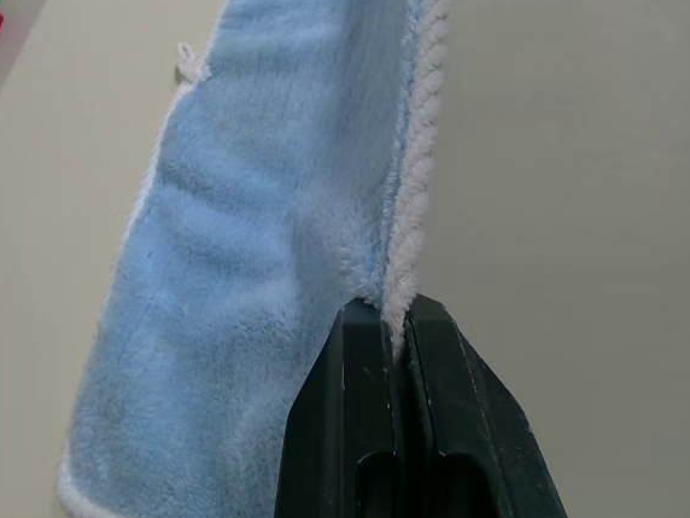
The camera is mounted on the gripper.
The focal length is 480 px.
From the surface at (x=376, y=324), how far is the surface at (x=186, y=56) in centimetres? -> About 26.8 centimeters
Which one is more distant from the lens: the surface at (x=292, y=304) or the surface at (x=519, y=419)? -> The surface at (x=292, y=304)
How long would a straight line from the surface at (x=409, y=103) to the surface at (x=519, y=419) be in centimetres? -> About 5.3 centimeters
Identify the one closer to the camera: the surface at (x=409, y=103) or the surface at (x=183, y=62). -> The surface at (x=409, y=103)
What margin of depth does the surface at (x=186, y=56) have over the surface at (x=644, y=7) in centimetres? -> About 7.6 centimeters
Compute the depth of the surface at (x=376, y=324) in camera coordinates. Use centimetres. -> About 7.5 centimeters
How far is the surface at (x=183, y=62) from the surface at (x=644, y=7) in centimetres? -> About 24.0 centimeters
